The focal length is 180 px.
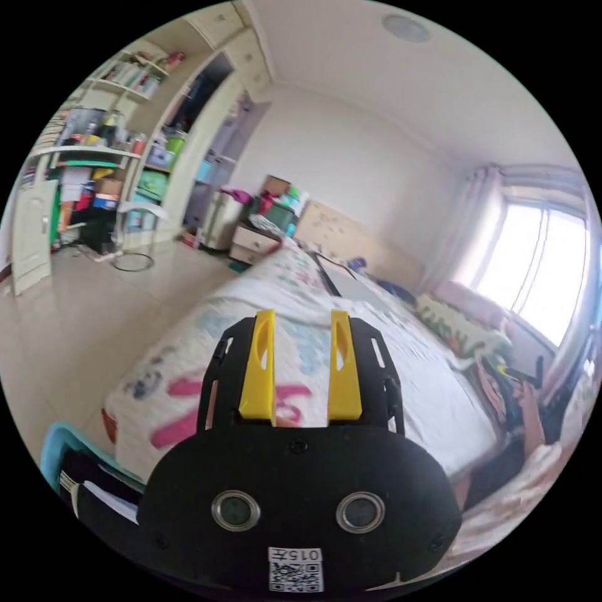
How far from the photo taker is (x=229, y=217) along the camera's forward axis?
76.24 inches

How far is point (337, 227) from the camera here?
234.0cm

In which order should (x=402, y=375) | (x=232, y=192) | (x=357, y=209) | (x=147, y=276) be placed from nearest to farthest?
(x=402, y=375) → (x=147, y=276) → (x=232, y=192) → (x=357, y=209)

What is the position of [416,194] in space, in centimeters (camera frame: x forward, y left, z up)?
(210.2, -177.0, 175.4)

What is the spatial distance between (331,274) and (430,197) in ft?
8.129

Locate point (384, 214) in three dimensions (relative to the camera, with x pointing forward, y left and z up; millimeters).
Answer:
(2279, -1208, 1372)

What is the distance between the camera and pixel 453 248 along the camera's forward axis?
1875 millimetres

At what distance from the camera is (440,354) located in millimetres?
792

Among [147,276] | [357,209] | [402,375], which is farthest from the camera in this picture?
[357,209]

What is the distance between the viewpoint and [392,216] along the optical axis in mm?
2281

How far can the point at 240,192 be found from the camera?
1.863 m

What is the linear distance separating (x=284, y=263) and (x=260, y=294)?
60.6 cm

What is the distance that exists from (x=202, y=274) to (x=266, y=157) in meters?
1.935

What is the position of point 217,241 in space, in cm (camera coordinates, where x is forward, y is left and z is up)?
(202.3, 111.7, 82.9)

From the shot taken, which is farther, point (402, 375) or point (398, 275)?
point (398, 275)

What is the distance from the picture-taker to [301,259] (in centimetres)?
146.7

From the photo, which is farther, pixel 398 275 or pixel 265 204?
pixel 398 275

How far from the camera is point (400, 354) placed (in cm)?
52.3

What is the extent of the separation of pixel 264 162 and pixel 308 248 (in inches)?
60.00

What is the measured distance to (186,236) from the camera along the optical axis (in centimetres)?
202.2

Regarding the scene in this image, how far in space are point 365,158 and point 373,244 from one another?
4.378 ft

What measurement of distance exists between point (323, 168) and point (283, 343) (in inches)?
105.28

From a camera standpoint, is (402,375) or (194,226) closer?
(402,375)
